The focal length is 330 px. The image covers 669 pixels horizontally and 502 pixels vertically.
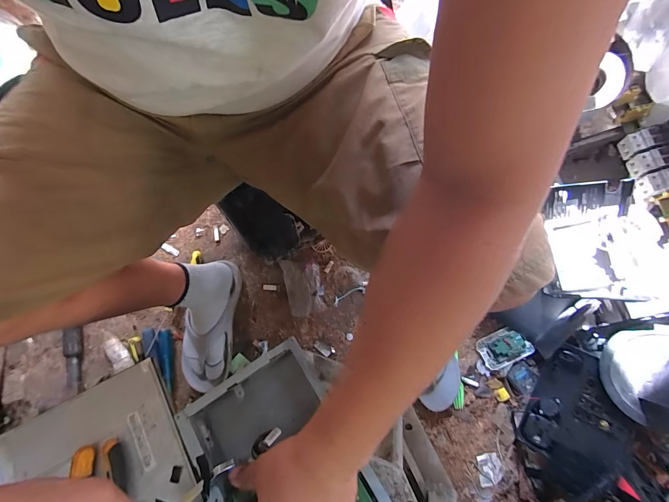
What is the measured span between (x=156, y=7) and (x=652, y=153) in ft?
2.688

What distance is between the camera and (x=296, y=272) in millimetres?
747

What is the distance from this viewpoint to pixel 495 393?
0.678 metres

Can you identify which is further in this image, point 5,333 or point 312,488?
point 5,333

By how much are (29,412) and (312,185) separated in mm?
825

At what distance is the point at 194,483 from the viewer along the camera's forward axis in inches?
13.56

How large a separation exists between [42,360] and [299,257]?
60.7 centimetres

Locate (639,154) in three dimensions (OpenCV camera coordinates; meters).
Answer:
(0.587, -0.186, 0.633)

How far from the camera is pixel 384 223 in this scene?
0.294 meters

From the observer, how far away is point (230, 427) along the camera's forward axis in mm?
364

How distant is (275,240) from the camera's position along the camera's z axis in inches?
30.25

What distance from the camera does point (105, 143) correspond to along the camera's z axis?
32.7 centimetres

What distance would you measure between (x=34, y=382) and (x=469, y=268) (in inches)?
36.91

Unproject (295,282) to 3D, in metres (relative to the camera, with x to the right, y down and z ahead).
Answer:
(-0.090, 0.073, 0.748)

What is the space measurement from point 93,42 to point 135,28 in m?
0.081

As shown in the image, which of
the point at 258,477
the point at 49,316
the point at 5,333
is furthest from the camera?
the point at 49,316

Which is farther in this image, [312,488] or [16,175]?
[16,175]

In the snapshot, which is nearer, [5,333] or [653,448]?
[5,333]

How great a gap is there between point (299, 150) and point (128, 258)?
234 millimetres

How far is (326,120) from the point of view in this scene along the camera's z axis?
323 mm

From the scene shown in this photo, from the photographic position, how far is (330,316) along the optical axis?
0.734 metres

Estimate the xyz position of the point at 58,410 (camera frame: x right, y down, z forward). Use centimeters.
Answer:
(-30.4, 17.6, 36.1)

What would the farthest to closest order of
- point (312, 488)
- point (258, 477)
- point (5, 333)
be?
point (5, 333) > point (258, 477) > point (312, 488)
